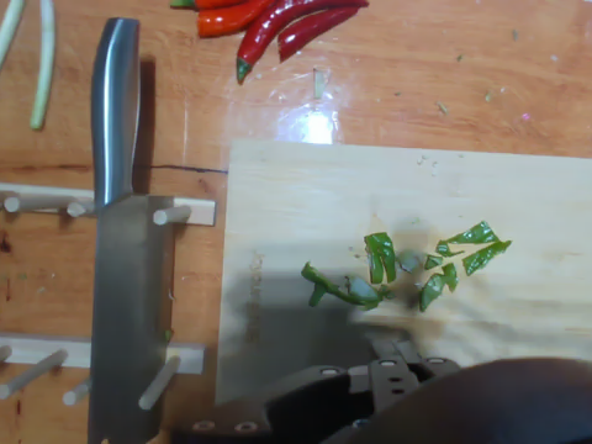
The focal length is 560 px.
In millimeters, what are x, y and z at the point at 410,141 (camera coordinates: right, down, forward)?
(91, -64, 444)

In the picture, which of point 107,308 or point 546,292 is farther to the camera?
point 546,292

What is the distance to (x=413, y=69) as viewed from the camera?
44.2 centimetres

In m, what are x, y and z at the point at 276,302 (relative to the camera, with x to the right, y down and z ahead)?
(-0.015, 0.062, 0.429)

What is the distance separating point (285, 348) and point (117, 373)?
140 mm

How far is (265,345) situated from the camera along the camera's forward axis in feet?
1.413

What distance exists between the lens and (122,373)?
13.13 inches

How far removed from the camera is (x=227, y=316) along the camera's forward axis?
43.0cm

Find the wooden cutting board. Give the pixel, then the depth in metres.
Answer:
(535,222), 0.433 metres

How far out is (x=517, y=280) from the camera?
0.433m

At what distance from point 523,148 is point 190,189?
0.267 metres

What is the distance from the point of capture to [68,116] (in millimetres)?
436

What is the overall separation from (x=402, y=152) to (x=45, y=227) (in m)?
0.285

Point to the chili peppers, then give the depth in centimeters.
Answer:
(387,258), 42.7 centimeters

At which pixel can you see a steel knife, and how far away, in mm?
(122,247), 325 mm

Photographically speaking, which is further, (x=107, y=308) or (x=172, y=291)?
(x=172, y=291)

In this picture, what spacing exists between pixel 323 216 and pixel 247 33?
0.151 metres

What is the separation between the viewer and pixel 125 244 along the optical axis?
1.068 ft

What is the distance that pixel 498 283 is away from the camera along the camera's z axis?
0.433 meters

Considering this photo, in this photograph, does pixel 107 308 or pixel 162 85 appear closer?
pixel 107 308
